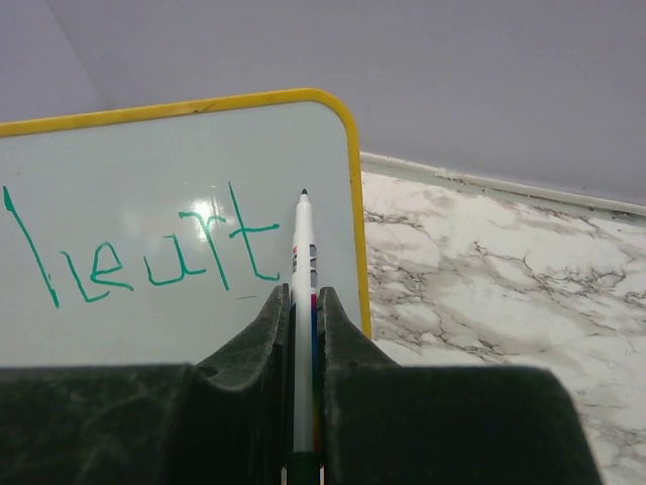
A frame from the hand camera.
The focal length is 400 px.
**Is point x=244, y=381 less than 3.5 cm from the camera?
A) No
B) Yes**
A

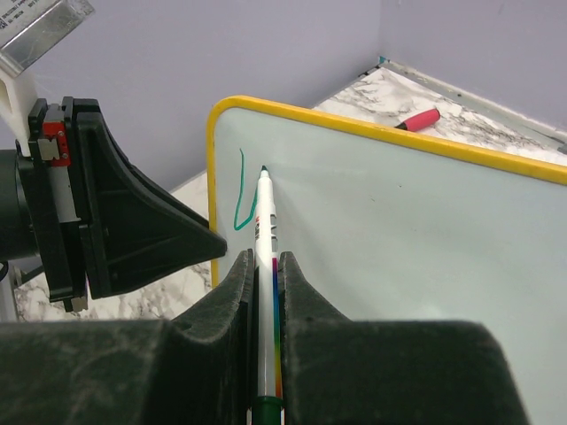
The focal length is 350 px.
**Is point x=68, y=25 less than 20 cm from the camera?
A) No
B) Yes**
B

